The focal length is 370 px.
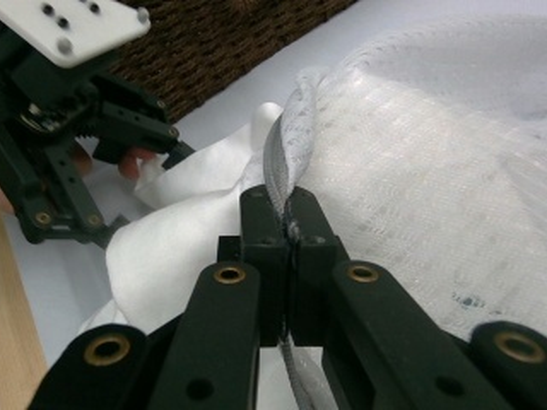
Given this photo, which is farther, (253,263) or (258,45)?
(258,45)

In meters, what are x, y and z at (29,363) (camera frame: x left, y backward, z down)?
(0.170, -0.249, 0.111)

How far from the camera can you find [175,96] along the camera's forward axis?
0.314m

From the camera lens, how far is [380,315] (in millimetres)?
62

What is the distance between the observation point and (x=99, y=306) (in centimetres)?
24.6

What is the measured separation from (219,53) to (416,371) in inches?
12.34

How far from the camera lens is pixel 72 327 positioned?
242mm

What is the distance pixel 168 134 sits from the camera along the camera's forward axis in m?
0.234

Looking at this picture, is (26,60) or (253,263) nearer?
(253,263)

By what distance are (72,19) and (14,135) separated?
64 mm

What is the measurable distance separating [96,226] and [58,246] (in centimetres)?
13.5

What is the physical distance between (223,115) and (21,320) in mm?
229

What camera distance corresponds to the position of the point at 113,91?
0.223 m

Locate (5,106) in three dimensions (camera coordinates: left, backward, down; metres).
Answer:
(0.127, -0.168, -0.047)

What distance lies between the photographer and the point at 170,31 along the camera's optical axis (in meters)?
0.275

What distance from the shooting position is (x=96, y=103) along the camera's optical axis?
0.665 ft

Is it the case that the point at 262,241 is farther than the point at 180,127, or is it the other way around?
the point at 180,127
